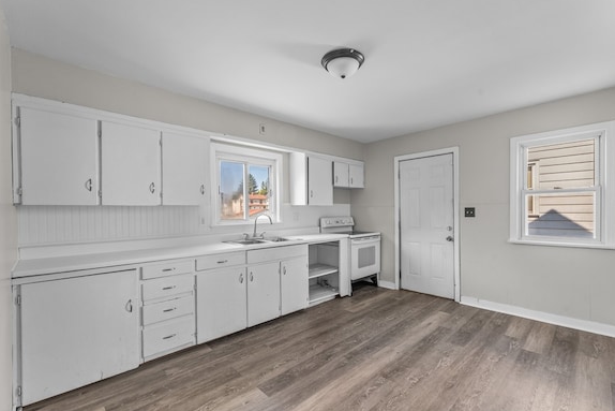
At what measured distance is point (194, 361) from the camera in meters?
2.45

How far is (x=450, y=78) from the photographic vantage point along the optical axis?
2.59m

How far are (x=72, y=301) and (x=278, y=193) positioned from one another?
253 centimetres

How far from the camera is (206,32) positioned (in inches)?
78.1

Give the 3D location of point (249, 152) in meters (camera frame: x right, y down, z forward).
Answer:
(-0.75, -0.67, 3.75)

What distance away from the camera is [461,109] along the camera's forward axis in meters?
3.35

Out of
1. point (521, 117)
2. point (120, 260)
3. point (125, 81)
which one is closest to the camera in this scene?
point (120, 260)

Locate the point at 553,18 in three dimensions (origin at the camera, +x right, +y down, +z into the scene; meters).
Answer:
(1.55, -1.17, 1.78)

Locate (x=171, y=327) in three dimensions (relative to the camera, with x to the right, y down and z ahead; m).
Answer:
(-1.16, 1.06, 2.48)

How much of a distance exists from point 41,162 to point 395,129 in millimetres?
3885

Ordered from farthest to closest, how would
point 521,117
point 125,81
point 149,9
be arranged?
point 521,117, point 125,81, point 149,9

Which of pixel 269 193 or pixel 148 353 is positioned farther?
pixel 269 193

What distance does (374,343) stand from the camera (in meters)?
2.68

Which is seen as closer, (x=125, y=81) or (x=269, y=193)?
(x=125, y=81)

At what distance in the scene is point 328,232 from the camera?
15.4 ft

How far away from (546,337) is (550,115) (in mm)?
2352

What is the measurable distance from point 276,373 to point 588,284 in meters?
3.22

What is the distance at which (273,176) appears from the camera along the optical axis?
4101mm

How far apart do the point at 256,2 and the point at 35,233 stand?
7.82 feet

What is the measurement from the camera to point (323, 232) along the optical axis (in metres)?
4.58

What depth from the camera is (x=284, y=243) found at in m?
3.31

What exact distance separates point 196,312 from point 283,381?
103 cm

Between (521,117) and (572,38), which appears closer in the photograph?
(572,38)
